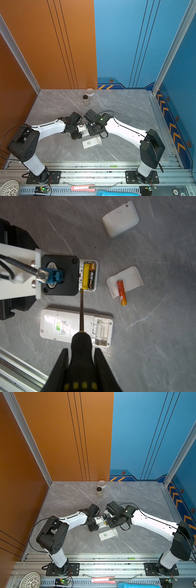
which farther point [99, 373] or point [19, 203] - Point [19, 203].
the orange battery at pixel [121, 290] distance from point [41, 305] - 15.9 cm.
depth to point [87, 269] - 19.6 cm.
